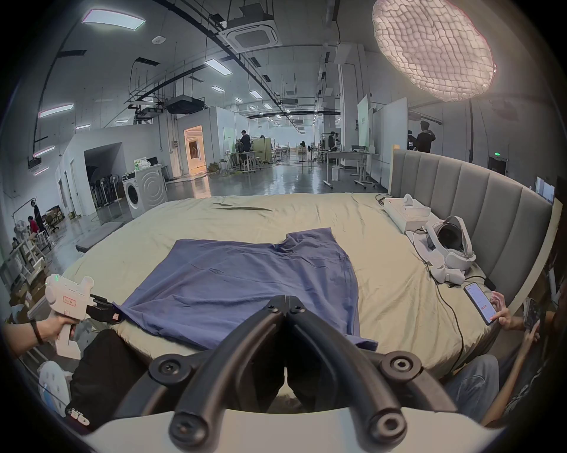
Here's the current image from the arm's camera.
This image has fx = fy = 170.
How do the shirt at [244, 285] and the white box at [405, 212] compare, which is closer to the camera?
the shirt
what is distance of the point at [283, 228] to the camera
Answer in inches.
The camera is 27.6 in from the point at [283, 228].
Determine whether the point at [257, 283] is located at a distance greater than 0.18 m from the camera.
Yes.
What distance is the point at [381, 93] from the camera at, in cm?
The point at [381, 93] sits about 411.5 cm away.
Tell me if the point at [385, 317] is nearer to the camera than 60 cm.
Yes.
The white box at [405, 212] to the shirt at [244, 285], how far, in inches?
The distance is about 28.5 in.
